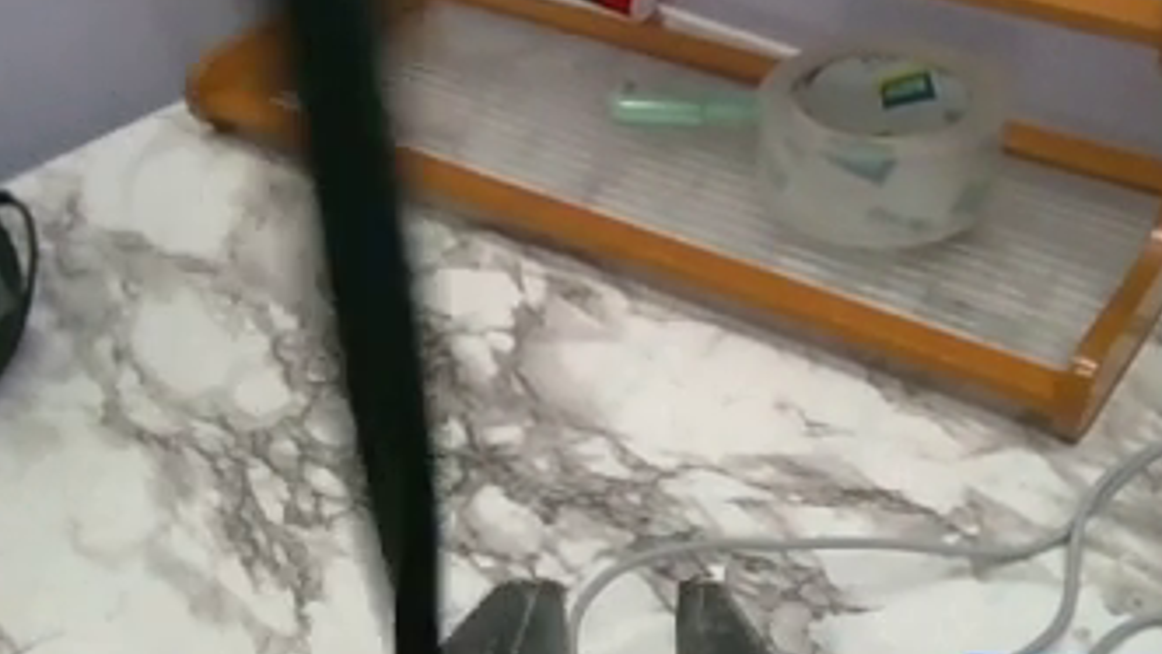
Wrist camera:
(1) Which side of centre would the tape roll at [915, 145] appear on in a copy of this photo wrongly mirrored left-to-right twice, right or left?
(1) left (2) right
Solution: (2)
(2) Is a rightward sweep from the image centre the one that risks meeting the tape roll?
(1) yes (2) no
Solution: (1)
